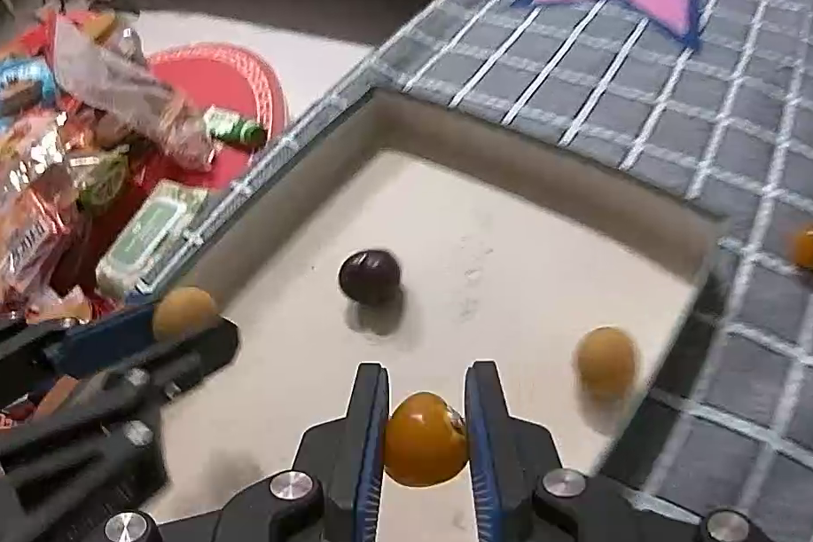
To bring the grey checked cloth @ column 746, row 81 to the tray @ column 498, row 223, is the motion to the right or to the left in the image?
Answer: Left
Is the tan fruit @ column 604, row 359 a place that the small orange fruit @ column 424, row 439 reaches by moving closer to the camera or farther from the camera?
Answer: Farther
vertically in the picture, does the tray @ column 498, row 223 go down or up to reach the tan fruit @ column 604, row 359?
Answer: Down
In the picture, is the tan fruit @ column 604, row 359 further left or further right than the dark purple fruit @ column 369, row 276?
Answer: Right
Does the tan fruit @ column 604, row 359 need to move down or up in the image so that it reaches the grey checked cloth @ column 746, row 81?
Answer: Up
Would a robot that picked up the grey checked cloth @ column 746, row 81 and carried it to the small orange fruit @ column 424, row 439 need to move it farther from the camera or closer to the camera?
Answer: Closer
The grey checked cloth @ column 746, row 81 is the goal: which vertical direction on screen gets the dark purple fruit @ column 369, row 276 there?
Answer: Up
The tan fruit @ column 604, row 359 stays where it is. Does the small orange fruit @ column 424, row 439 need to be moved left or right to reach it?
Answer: Right
